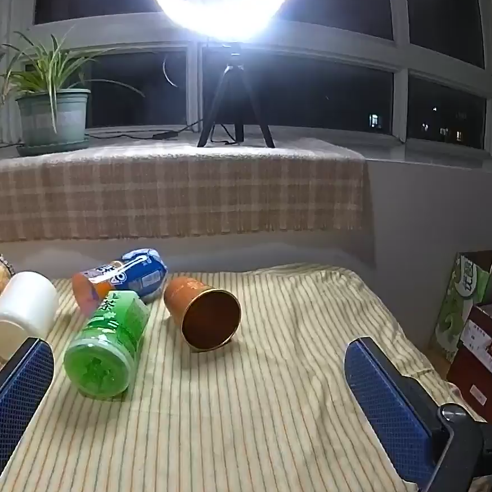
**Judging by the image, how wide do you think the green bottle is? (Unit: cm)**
5.7

